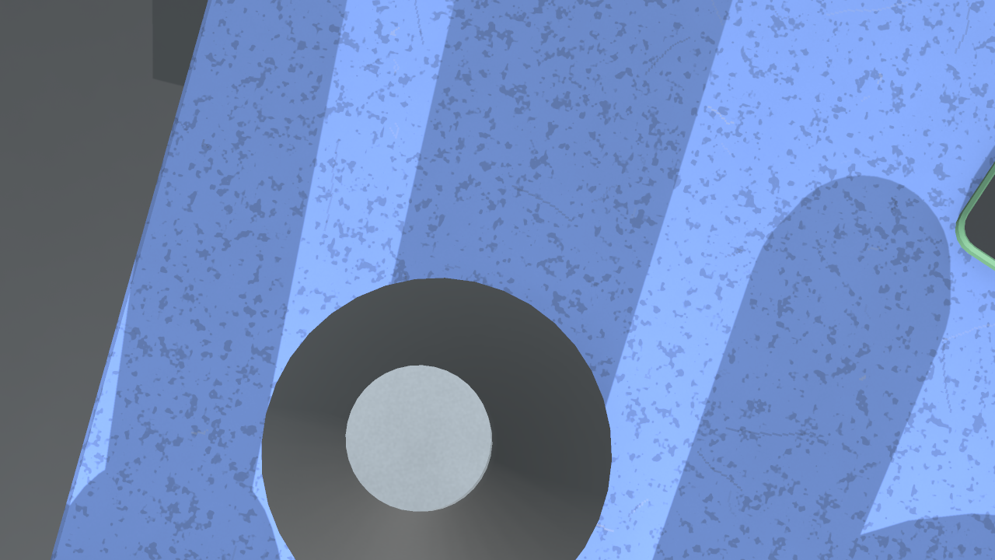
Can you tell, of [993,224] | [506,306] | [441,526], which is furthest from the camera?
[993,224]

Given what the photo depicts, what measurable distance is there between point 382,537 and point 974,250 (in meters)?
0.352

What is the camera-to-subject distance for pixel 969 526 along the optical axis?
2.164 ft

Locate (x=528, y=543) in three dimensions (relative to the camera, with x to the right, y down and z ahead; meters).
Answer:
(0.007, 0.062, 0.409)

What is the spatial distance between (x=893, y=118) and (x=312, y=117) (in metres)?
0.229

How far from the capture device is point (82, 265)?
4.593 ft

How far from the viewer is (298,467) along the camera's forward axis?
1.350 ft

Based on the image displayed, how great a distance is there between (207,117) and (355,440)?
353 millimetres

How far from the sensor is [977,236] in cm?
66.6

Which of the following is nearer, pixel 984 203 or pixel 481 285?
pixel 481 285

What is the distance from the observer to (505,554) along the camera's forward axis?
0.406 m

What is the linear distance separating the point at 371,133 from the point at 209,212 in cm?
7.1

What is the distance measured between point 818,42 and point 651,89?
2.70 inches

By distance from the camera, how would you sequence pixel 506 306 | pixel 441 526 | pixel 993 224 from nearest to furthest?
pixel 441 526, pixel 506 306, pixel 993 224

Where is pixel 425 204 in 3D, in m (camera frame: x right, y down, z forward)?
(-0.028, -0.029, 0.679)

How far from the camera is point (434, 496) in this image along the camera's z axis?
0.355m

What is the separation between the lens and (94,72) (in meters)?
1.421

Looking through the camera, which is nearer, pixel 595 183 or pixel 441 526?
pixel 441 526

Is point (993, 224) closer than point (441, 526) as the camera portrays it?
No

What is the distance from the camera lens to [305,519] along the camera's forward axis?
41.5 cm

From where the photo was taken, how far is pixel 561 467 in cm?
40.9

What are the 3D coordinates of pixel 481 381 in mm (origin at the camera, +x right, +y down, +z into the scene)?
(-4, 23, 389)

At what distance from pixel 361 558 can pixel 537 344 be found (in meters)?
0.067
